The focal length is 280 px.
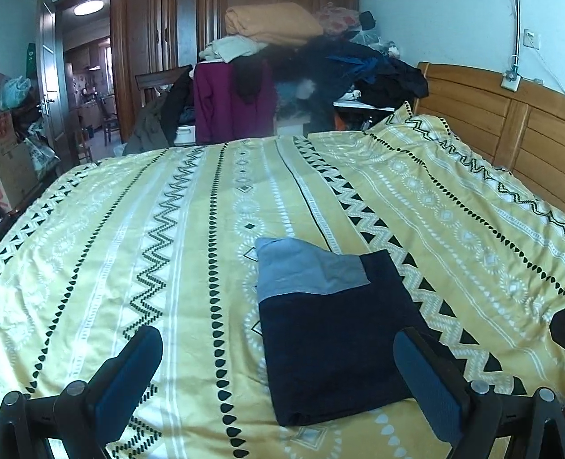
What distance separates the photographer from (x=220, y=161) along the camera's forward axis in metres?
1.048

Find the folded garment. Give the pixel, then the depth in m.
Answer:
[326, 332], 0.388 m

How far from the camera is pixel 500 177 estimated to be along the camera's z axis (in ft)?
2.347

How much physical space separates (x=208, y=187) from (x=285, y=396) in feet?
2.272

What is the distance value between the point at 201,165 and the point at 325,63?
975mm

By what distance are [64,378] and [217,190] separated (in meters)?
0.666

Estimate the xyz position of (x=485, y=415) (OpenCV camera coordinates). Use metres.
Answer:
(0.056, 0.049, 0.046)

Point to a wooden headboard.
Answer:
[551,140]

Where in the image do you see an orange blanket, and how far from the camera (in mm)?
[273, 19], 1303 mm

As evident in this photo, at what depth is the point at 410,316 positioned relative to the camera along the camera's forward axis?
0.406m

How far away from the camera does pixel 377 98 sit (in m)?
1.342

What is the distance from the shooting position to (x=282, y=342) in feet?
1.229

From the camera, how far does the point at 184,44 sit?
1.546 m

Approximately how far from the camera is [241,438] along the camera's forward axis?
275 millimetres

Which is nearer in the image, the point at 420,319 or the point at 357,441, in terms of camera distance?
the point at 357,441

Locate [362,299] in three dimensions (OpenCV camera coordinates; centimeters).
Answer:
(13.8, 11.9, 44.5)

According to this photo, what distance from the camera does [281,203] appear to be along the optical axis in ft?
2.538

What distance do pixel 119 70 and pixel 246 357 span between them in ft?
6.814

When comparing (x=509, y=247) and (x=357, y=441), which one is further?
(x=509, y=247)

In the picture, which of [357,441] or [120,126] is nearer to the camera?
[357,441]

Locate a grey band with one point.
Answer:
[304, 272]

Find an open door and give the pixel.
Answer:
(46,55)

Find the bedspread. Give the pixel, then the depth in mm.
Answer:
[174,229], 659 mm
